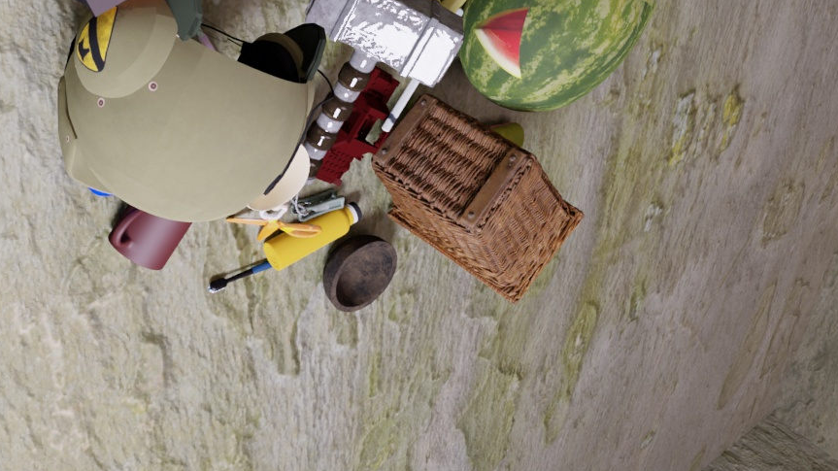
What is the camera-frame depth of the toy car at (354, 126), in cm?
117.1
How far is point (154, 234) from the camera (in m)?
0.976
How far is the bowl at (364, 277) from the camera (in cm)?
130.7
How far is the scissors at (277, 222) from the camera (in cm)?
114.5
